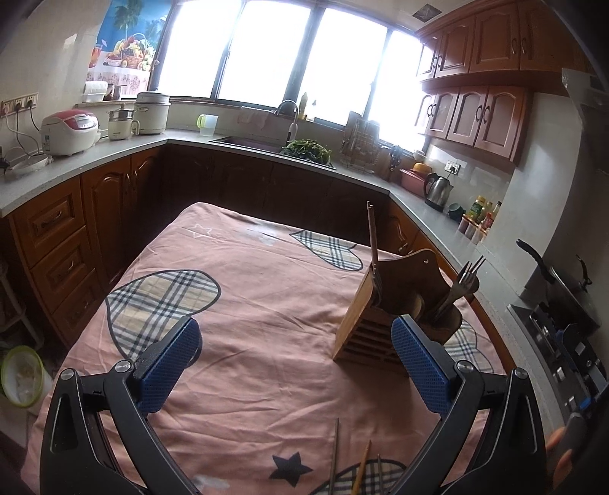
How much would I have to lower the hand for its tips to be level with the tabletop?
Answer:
18.2 centimetres
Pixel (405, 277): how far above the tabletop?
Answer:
13.5 centimetres
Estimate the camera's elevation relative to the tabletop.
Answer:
27.6 centimetres
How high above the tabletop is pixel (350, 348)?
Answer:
3.2 centimetres
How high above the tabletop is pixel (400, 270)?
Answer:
14.2 centimetres
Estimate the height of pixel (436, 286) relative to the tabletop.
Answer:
13.9 centimetres
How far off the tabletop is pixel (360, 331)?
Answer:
6.9 centimetres
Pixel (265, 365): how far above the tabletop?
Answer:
0.0 centimetres
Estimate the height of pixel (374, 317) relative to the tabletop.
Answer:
10.0 centimetres
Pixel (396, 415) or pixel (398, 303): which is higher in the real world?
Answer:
pixel (398, 303)
